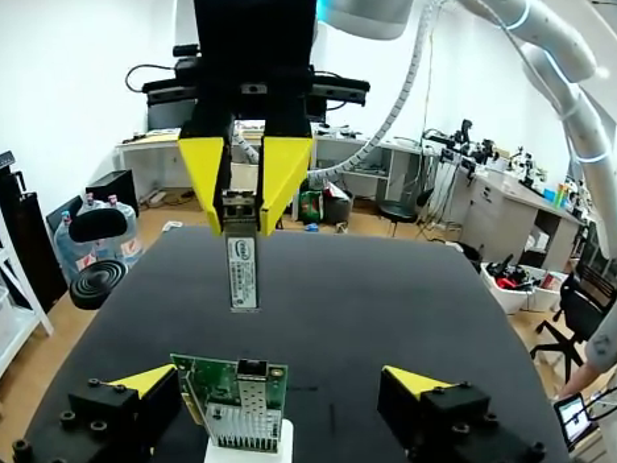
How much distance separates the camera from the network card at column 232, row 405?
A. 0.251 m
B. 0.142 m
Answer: B
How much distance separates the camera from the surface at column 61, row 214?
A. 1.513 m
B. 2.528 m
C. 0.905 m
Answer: A
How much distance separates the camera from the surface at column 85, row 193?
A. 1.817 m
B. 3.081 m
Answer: A
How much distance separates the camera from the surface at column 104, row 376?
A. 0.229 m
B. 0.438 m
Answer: A
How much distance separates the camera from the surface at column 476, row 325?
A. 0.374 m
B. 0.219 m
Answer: A
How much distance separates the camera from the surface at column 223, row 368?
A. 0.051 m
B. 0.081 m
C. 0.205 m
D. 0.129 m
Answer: D
